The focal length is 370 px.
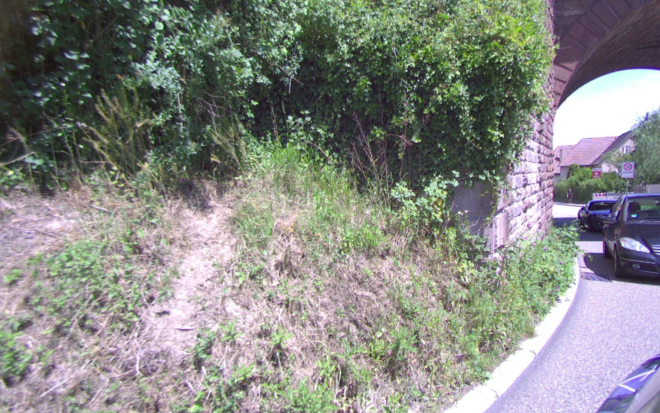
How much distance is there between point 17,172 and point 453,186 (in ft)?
12.4

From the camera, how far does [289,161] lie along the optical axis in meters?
3.60

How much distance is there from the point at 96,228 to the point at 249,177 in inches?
52.4

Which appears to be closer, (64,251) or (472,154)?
(64,251)

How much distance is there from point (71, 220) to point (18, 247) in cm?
32

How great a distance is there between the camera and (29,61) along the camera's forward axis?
2677 millimetres

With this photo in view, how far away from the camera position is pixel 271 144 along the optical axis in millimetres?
3839

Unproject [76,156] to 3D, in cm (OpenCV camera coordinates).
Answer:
(-194, -37, 284)

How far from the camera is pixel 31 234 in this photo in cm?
227

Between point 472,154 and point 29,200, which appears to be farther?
point 472,154

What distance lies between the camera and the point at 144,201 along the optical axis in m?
2.45

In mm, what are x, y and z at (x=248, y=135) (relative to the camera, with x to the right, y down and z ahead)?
(-933, -776, 4211)

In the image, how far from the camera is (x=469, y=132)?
3.84 metres

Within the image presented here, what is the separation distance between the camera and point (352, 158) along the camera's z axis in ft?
14.0

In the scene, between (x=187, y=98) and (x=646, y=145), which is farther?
(x=646, y=145)

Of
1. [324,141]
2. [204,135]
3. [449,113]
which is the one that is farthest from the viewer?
[324,141]

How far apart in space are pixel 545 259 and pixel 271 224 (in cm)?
485

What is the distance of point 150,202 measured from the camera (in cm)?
261

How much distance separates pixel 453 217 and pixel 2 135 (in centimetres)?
399

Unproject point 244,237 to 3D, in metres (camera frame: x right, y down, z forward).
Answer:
(-0.61, 0.21, 2.64)

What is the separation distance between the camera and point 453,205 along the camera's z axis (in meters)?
4.09

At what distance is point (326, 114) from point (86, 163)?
2.39m

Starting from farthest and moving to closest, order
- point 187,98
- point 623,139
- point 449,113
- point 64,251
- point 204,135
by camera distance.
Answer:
point 623,139 > point 449,113 > point 187,98 > point 204,135 > point 64,251
